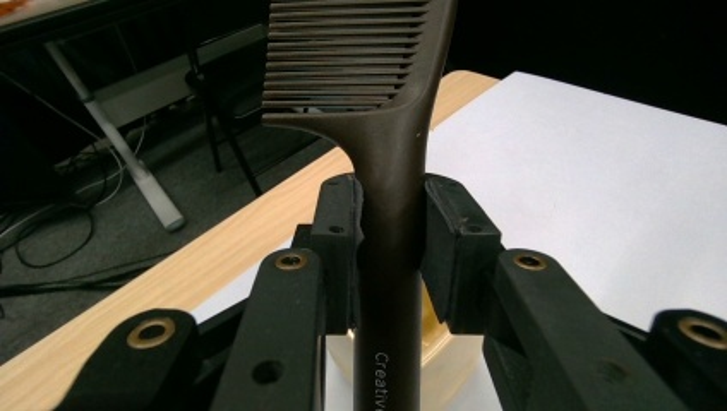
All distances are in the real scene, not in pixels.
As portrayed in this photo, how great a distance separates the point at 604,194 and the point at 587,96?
0.615 feet

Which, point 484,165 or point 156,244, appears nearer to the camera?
point 484,165

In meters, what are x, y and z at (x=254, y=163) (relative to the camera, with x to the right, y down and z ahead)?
(-0.445, -0.173, 1.519)

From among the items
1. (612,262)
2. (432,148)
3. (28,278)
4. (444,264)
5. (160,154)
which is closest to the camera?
(444,264)

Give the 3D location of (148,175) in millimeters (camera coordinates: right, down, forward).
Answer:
(-863, -122, 1483)

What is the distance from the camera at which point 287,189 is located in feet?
1.482

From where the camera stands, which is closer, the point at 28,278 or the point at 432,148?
the point at 432,148

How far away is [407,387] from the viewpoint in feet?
0.339

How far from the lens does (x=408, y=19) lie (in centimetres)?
9.6

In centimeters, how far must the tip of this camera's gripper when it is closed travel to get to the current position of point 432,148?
34.1

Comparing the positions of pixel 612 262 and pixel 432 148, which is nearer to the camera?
pixel 612 262

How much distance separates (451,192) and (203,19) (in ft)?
3.279

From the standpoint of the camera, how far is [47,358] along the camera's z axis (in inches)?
12.83

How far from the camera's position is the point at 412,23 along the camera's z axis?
0.316ft

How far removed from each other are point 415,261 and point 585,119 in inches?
17.56

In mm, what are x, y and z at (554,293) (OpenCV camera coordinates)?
(33, 15, 64)

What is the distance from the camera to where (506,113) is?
47.0 centimetres

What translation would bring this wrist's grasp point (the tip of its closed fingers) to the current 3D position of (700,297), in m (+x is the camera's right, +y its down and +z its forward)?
(0.243, 0.067, 0.166)

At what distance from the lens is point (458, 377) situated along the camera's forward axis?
225 millimetres

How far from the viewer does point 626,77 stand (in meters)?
0.989

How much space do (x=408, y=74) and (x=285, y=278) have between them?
2.41 inches

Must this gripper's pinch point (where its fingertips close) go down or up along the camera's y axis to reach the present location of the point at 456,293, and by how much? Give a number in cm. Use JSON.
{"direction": "down", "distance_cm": 1.7}

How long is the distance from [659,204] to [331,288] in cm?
38.6

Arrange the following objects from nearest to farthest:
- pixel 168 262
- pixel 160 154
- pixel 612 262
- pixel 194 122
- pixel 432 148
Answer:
pixel 612 262 < pixel 168 262 < pixel 432 148 < pixel 160 154 < pixel 194 122

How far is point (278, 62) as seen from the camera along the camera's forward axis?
0.103m

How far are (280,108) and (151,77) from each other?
5.126 ft

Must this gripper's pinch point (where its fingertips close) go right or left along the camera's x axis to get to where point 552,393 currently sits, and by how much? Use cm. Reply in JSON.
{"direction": "right", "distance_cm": 1.7}
